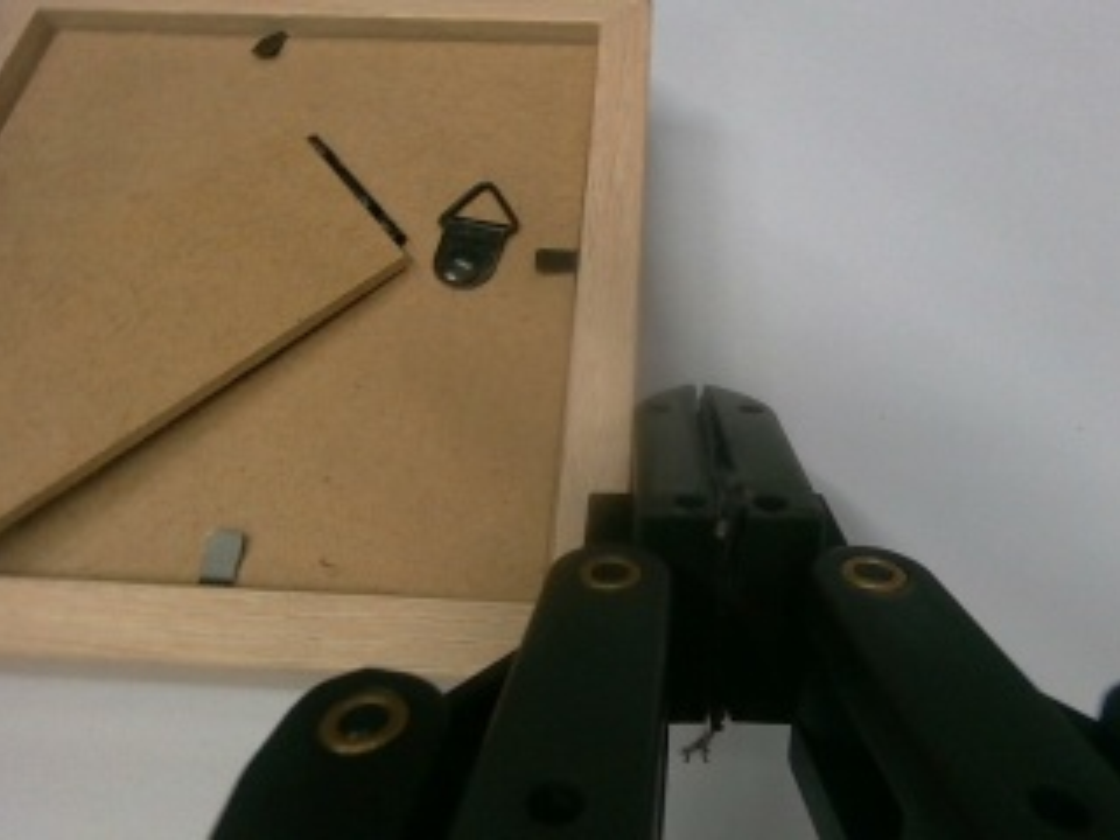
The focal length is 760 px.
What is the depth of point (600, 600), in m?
0.07
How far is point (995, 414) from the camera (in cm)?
13.3
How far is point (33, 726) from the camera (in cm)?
11.0
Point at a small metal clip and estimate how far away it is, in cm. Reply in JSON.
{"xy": [470, 250], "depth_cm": 11.6}
